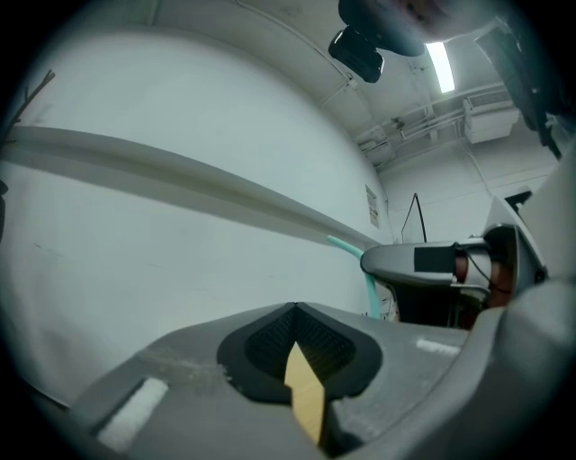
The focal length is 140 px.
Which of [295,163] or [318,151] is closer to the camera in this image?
[295,163]

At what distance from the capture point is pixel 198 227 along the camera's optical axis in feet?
1.80

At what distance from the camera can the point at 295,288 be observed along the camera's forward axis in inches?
31.89

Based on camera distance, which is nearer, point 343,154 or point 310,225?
point 310,225

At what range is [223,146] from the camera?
518 millimetres

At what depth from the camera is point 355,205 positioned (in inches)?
48.38

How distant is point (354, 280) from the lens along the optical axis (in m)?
1.27

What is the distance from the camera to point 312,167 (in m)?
0.90

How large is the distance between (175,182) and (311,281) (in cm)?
98.1

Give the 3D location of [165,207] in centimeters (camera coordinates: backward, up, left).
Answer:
(-46.7, 10.7, 53.9)

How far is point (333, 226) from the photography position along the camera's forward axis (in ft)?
3.58

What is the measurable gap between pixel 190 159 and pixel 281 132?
60.6 cm

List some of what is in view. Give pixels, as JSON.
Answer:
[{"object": "straw", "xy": [373, 297]}]

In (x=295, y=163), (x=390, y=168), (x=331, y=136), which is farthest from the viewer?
(x=390, y=168)

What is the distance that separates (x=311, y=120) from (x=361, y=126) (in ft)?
3.50

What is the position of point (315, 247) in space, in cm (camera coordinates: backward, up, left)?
(-99.3, -12.0, -19.9)

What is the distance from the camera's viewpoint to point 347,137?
1633 millimetres

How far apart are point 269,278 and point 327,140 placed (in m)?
1.33
